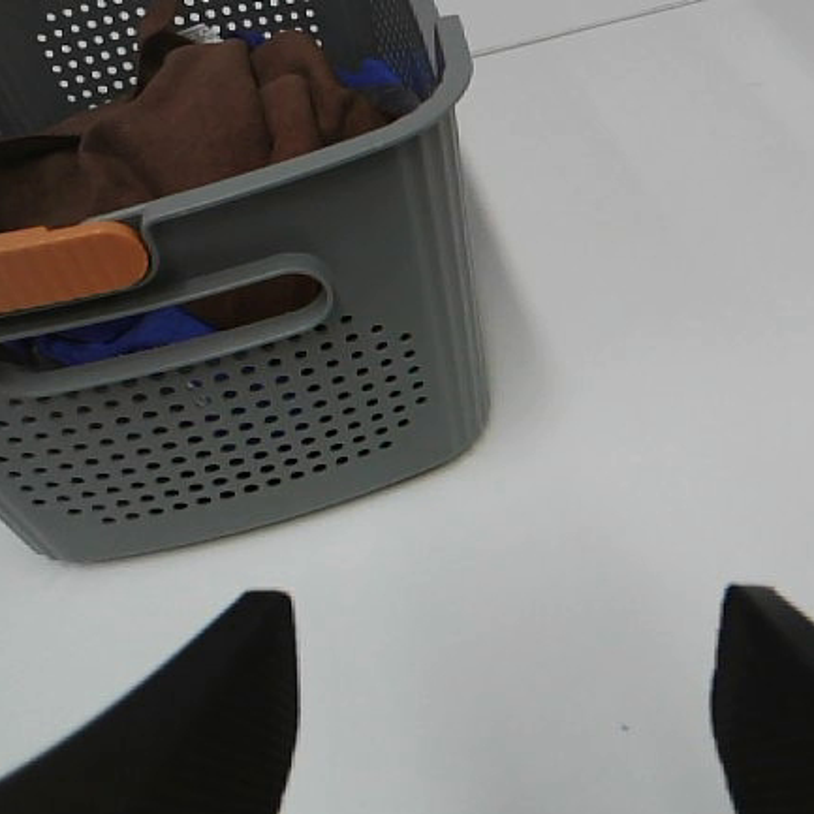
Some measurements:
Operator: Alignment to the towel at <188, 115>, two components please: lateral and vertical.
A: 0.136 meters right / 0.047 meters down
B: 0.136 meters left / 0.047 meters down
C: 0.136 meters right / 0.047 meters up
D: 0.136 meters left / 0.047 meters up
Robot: D
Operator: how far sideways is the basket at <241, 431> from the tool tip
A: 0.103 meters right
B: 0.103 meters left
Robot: B
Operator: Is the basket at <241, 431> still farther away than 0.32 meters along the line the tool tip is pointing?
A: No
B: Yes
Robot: A
